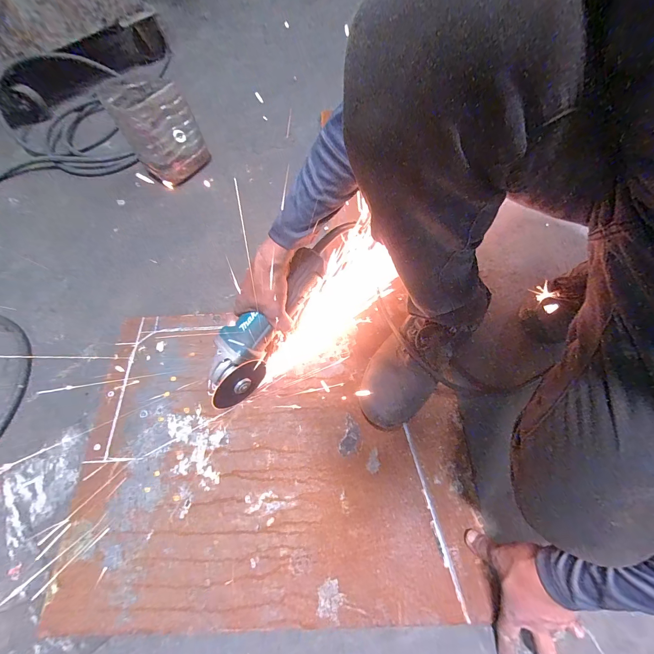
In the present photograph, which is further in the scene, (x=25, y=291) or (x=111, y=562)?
(x=25, y=291)

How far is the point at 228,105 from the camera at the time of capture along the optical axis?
1.00 meters

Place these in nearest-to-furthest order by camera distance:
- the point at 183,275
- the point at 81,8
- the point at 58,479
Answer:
the point at 58,479, the point at 183,275, the point at 81,8

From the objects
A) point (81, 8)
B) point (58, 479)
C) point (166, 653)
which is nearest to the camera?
point (166, 653)

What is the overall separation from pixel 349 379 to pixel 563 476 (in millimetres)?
338

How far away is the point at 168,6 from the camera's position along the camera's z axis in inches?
53.26

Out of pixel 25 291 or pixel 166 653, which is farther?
pixel 25 291

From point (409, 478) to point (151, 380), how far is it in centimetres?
48.4

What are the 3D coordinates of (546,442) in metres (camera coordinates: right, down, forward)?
(0.215, 0.113, 0.311)

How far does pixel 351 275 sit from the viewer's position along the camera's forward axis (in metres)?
0.59

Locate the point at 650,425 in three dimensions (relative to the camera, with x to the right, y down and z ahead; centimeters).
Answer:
(27.6, 8.4, 27.1)

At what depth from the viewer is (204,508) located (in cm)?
49.3

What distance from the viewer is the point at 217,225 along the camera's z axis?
2.545 ft

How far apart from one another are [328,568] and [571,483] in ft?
1.12

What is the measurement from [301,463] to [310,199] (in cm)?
39.8

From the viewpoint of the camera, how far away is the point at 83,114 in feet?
3.34

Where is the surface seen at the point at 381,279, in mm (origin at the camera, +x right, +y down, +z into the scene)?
(103, -90, 602)

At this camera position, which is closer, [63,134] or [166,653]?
[166,653]

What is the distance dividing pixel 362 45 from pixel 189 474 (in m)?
0.57

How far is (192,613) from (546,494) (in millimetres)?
475

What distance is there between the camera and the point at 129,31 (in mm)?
1051

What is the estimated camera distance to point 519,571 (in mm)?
371

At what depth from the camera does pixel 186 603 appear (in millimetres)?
440
